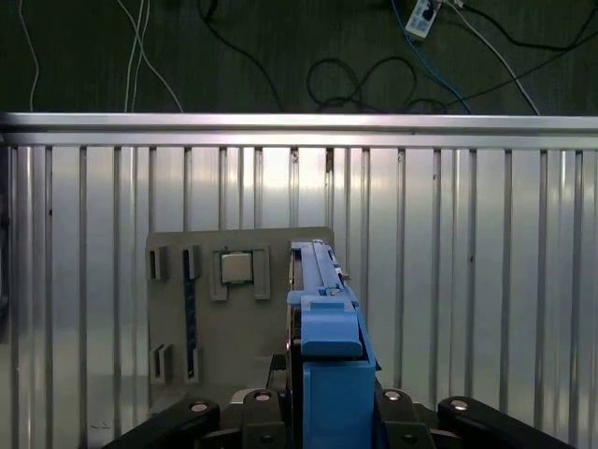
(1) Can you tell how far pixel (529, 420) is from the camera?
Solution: 0.417 m
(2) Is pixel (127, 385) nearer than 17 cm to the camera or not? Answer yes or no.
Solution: No
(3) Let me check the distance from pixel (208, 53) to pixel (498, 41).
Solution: 0.987 m
